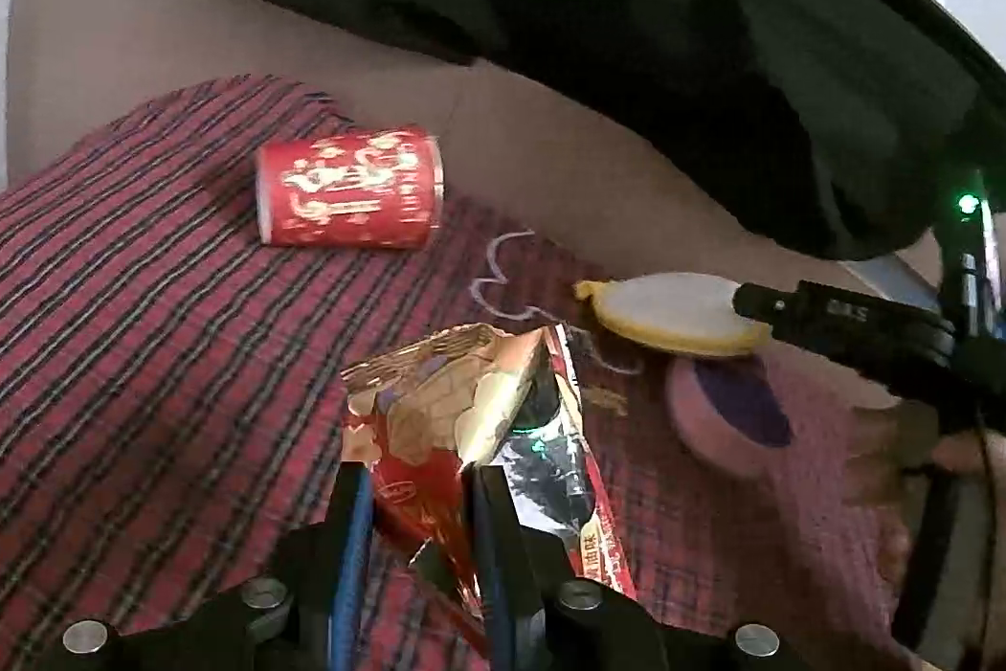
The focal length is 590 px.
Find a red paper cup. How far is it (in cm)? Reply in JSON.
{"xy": [370, 190], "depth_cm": 27.2}
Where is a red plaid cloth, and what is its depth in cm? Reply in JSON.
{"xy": [83, 407], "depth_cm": 18.7}
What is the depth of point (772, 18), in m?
0.240
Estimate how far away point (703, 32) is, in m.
0.260
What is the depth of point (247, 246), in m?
0.284
